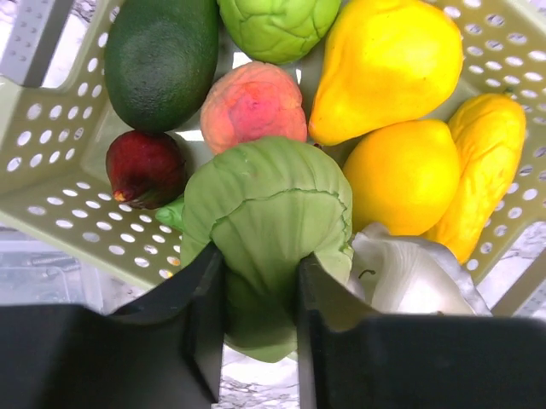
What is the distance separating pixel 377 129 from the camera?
192 mm

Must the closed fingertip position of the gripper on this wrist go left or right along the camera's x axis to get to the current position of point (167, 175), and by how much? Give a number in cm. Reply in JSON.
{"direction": "left", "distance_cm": 5.7}

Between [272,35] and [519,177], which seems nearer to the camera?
[272,35]

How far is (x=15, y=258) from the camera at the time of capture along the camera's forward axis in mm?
242

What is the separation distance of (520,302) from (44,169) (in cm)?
28.6

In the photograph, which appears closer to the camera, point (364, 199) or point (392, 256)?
point (392, 256)

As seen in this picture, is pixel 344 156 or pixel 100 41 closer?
pixel 100 41

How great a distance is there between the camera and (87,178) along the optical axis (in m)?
0.226

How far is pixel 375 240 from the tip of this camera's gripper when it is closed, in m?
0.067

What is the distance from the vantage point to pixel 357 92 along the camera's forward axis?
174mm

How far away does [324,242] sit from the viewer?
12.7cm

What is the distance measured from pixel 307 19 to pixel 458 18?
80 mm

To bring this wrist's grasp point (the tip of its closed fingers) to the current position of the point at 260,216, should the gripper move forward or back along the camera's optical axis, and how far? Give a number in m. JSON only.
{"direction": "back", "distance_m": 0.033}

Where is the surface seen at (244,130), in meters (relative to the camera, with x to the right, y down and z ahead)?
(-0.016, -0.040, 0.171)

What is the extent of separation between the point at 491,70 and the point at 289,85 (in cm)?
12.4

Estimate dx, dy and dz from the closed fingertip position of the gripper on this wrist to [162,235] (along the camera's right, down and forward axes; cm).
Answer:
(-6.7, -0.1, 6.8)

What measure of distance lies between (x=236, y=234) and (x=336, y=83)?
0.363 feet

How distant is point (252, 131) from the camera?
17.1cm

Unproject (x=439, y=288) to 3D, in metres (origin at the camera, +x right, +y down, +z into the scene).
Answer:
(0.081, 0.039, 0.163)

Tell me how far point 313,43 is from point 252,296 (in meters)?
0.139

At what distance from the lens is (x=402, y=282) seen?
0.566ft

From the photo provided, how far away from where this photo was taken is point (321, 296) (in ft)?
0.278

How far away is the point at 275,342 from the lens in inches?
5.06

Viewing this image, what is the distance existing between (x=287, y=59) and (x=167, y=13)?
0.066 m

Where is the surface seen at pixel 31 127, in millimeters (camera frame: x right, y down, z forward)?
(-120, -40, 163)

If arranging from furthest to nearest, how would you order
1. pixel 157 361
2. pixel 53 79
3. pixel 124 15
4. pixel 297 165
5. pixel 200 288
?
pixel 53 79 → pixel 124 15 → pixel 297 165 → pixel 200 288 → pixel 157 361

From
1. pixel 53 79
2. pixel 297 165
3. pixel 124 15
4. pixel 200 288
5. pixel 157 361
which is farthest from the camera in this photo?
pixel 53 79
